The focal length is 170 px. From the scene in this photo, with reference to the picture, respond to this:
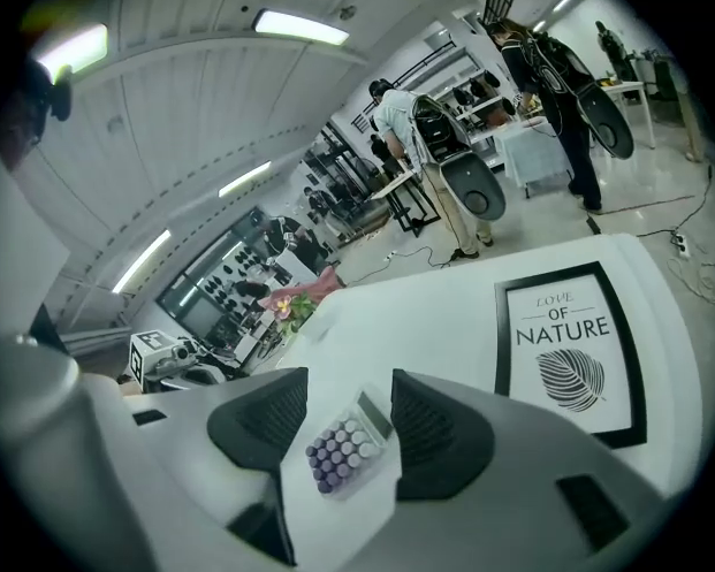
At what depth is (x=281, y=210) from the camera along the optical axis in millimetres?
4328

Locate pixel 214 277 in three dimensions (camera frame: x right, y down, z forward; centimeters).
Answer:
(-339.0, -19.3, 344.1)

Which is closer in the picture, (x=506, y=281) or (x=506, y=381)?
(x=506, y=381)

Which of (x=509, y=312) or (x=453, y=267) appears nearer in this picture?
(x=509, y=312)

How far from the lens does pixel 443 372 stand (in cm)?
20.1

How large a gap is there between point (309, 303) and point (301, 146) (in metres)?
4.870

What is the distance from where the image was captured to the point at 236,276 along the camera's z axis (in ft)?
12.422

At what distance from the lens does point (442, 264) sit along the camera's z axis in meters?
1.589

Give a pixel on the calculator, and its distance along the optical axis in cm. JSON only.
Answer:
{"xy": [345, 448], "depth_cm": 18.3}

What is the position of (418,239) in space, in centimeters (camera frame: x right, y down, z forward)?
(81.8, -61.7, 222.5)

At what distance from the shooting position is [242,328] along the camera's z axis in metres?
3.546

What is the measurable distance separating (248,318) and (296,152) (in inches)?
167.95

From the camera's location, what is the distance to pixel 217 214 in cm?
332.8

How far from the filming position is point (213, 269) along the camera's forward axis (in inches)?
135.33

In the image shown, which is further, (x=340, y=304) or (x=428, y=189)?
(x=428, y=189)

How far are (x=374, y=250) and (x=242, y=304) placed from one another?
11.133 feet

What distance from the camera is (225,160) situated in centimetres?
206.5

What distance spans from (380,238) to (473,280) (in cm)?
310.4
